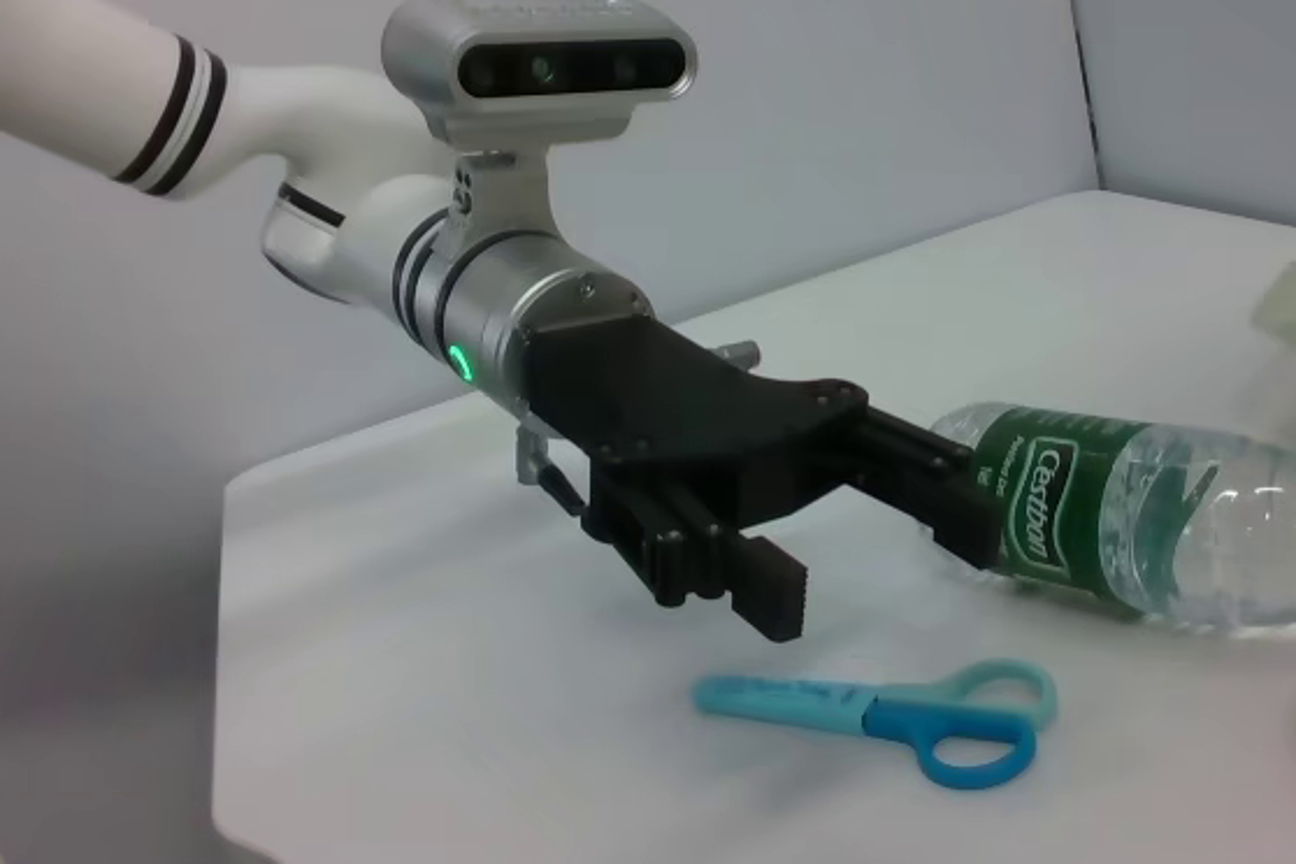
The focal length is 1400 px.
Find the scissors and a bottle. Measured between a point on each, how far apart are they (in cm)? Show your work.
Scissors: at (895, 711), depth ≈ 42.9 cm
Bottle: at (1162, 512), depth ≈ 42.7 cm
Difference in the image plane ≈ 10.1 cm
Depth difference = 42.9 - 42.7 = 0.2 cm
Distance = √(difference in the image plane² + depth difference²) = √(10.1² + 0.2²) = 10.1 cm
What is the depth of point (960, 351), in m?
0.746
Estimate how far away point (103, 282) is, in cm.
81.0
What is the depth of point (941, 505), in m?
0.373
